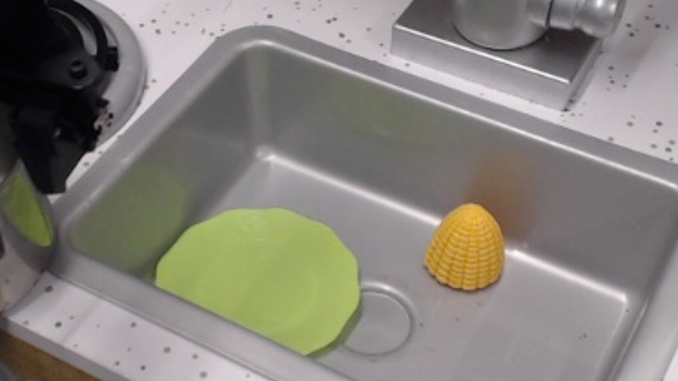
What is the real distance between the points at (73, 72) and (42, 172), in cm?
4.9
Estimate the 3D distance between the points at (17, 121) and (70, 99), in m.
0.017
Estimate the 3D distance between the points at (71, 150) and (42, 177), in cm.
1.6
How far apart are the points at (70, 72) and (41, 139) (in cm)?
2.7
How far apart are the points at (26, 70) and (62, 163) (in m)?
0.039
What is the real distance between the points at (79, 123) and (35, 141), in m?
0.015
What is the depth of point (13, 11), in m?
0.342
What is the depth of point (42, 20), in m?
0.340
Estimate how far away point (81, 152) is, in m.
0.386
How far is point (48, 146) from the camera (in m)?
0.346
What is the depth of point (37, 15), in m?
0.341
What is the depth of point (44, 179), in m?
0.369
